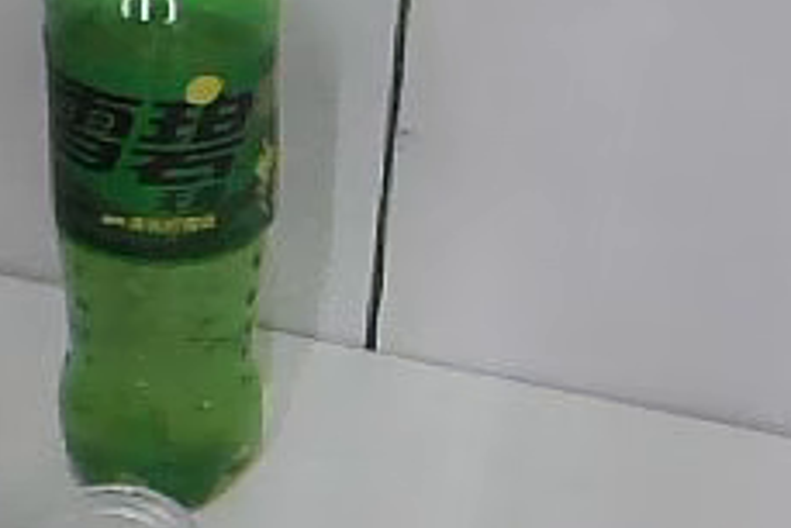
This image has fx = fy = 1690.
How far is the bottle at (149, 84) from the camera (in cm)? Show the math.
True size ≈ 5.9 cm
Endpoints: (50, 84), (274, 84)
Size in pixels = 274 - 50 = 224 px
Distance from the camera = focal length × true size / size in pixels = 1690 × 5.9 / 224 = 44.5 cm
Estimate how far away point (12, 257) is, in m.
0.637
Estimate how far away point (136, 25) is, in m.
0.436
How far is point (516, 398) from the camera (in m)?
0.604
